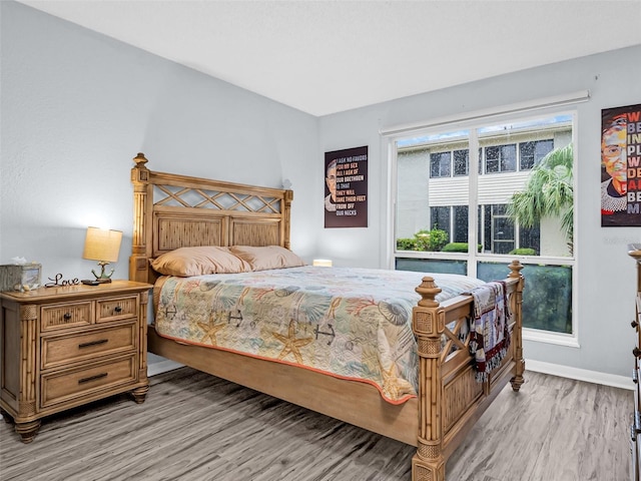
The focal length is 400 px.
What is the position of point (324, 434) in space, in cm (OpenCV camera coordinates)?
(2, 113, 233)

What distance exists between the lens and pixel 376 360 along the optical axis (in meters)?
1.89

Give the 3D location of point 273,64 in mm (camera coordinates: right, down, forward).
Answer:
(-416, -1571, 3559)

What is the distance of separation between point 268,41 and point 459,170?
228 cm

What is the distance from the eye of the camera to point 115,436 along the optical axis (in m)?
2.29

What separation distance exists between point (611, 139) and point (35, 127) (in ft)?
14.2

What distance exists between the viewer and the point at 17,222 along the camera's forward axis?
2637 mm

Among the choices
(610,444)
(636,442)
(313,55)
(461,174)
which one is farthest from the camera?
(461,174)

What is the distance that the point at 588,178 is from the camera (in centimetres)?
335

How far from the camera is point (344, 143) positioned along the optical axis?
16.2 ft

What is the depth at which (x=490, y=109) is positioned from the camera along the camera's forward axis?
12.5 ft

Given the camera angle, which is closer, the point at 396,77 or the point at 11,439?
the point at 11,439

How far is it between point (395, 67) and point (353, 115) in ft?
4.12

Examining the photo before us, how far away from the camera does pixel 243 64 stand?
3.57m

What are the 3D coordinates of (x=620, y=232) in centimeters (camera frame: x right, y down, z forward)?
(241, -6, 321)

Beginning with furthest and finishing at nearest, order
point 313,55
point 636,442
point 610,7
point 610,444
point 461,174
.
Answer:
point 461,174 → point 313,55 → point 610,7 → point 610,444 → point 636,442

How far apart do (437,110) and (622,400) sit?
2.99 metres

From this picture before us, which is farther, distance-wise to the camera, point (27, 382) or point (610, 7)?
point (610, 7)

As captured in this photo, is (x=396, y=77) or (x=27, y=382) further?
(x=396, y=77)

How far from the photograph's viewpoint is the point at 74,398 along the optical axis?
2.44 metres

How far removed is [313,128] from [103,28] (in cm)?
262

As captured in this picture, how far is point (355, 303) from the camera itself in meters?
2.04

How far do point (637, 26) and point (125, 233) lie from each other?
13.6 ft
